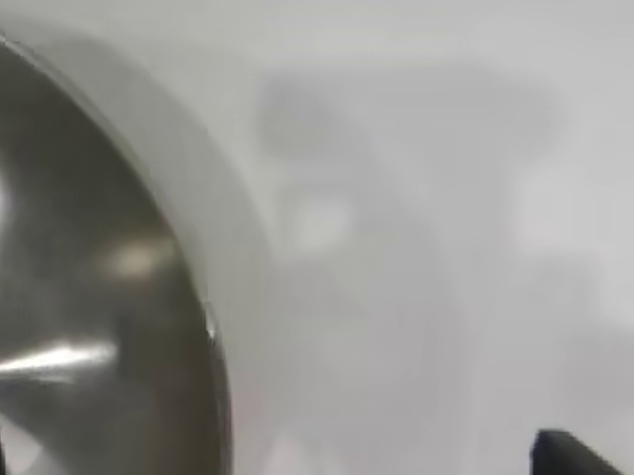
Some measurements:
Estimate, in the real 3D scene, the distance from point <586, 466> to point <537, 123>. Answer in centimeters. approx. 22.7 cm
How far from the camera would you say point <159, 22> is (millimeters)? approx. 340 mm
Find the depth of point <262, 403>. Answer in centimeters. approx. 33.4 cm
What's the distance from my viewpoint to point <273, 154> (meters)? approx. 0.334 m
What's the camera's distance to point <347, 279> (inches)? approx. 13.0 in
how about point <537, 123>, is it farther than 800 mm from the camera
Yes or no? no
